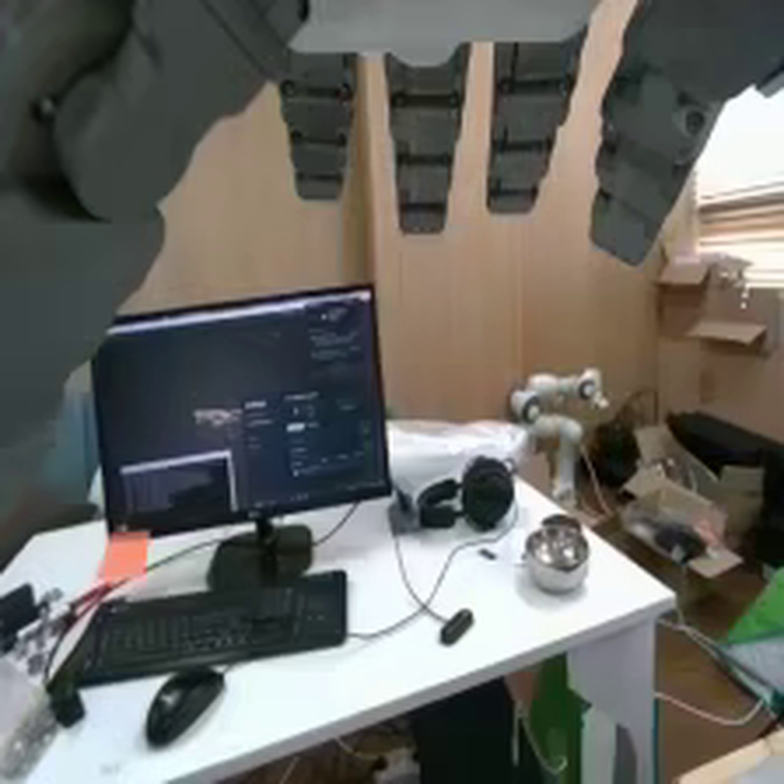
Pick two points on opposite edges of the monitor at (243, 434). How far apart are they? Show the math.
True span ≈ 54.0 cm
Edges: (98, 447), (384, 423)
Span in pixels = √((384 - 98)² + (447 - 423)²) = 287 px
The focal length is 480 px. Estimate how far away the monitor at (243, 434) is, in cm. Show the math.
Depth = focal length × true span / span in pixels = 480 × 54.0 / 287 = 90.3 cm
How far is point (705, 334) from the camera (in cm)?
289.2
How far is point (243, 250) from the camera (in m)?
2.438
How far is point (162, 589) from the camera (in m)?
0.905
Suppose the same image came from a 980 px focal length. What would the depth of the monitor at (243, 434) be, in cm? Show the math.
Depth = focal length × true span / span in pixels = 980 × 54.0 / 287 = 184.4 cm
